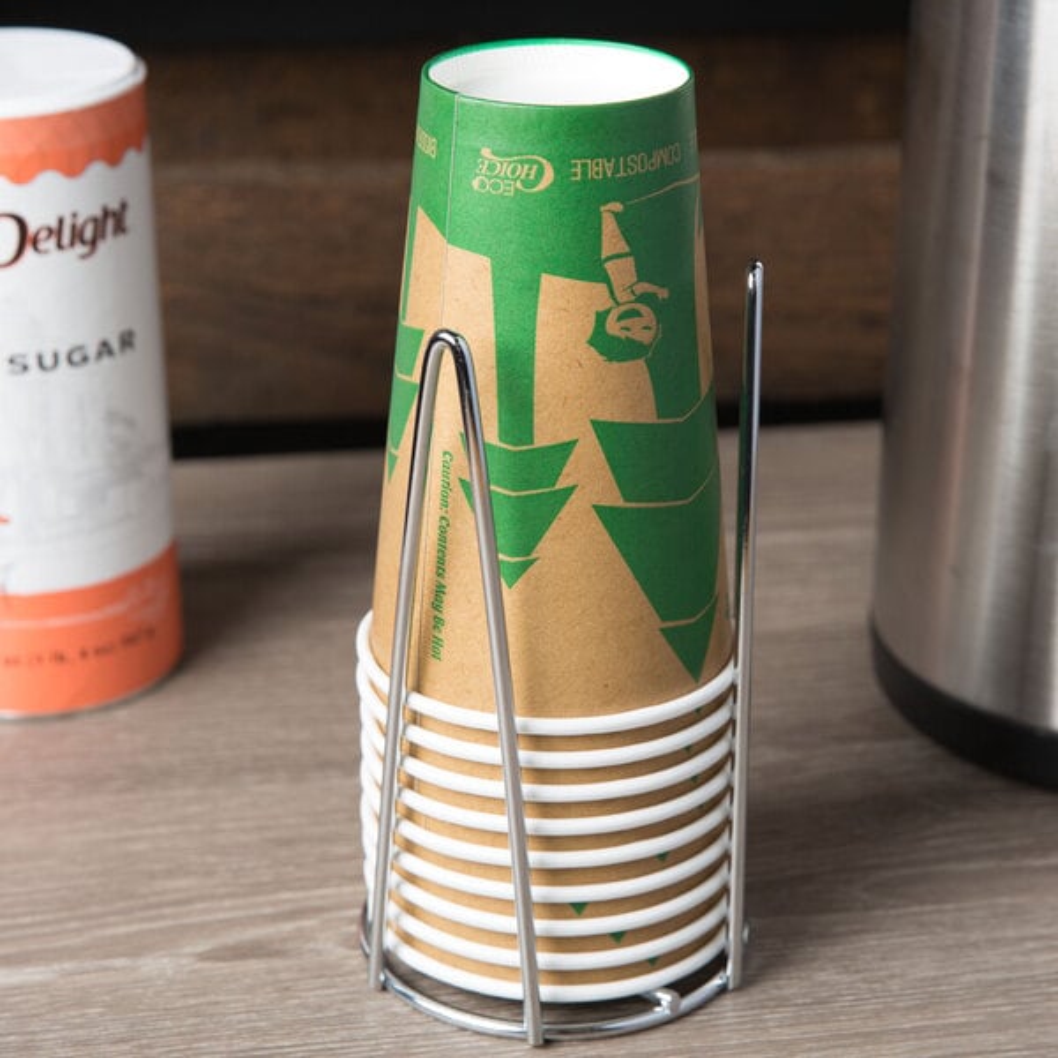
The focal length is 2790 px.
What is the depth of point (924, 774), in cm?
81.3
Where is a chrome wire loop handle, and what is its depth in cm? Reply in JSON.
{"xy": [743, 610], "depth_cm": 67.9}
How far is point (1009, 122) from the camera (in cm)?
73.1
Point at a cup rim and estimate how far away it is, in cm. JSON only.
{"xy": [551, 723], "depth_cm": 66.1}
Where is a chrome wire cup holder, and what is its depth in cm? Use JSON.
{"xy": [399, 690], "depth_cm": 65.9}
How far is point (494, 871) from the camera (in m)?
0.677
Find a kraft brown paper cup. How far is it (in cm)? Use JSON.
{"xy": [561, 379], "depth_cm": 63.9}
